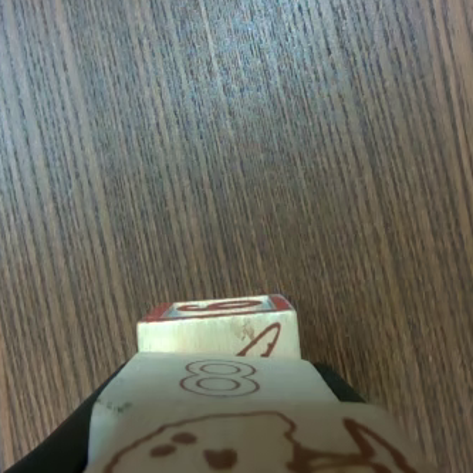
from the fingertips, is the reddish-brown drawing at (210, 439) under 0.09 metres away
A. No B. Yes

B. Yes

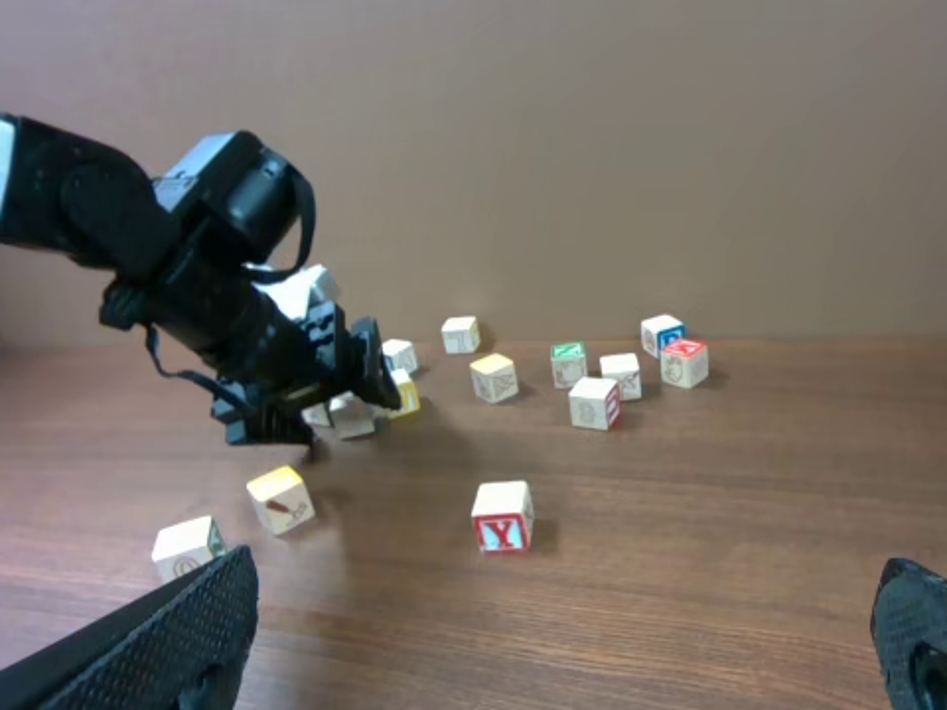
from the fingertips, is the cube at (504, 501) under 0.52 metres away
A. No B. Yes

B. Yes

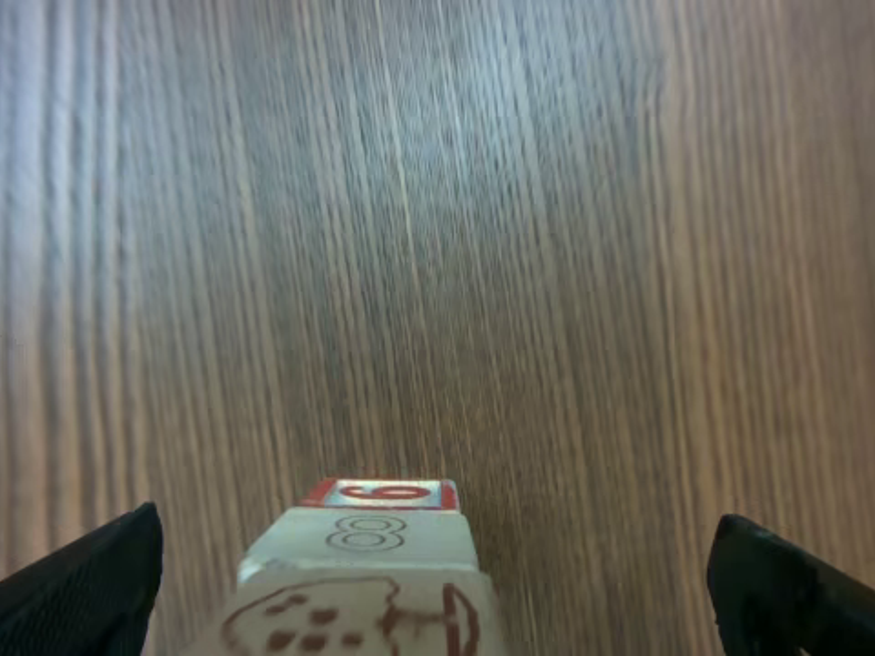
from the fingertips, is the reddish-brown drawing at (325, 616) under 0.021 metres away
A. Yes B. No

B. No

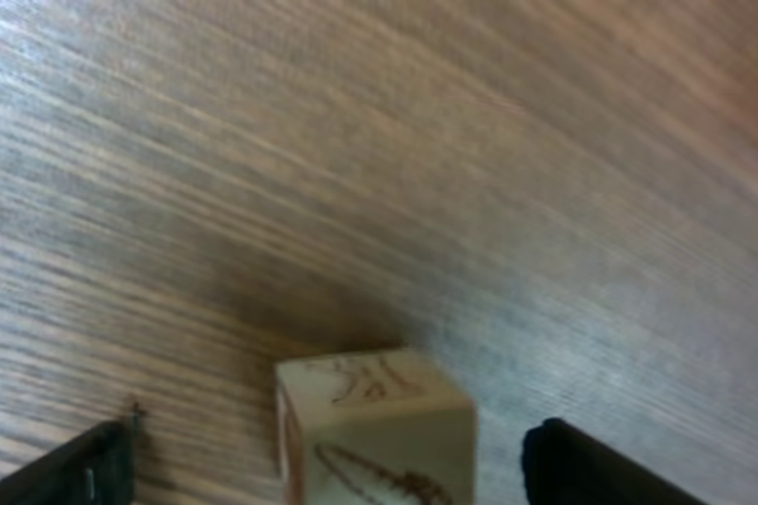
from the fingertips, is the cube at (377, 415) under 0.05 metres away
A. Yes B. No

A. Yes

